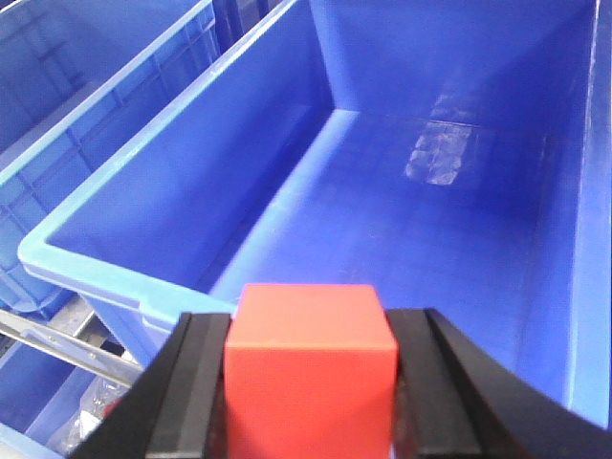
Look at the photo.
What's the distance from my viewpoint to the red cube at pixel (308, 374)? [centimeters]
9.1cm.
At which pixel can you see a large blue crate, and how far away, in centimeters?
(421, 220), 51.2cm
Calculate the distance from the spot at pixel (537, 188) to the spot at pixel (284, 223). [centimeters]
28.1cm.
What is the distance between the spot at pixel (136, 185) and the spot at pixel (474, 264), measured point to point? [centimeters]
32.2cm.
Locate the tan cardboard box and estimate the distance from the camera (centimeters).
Can't see any tan cardboard box.
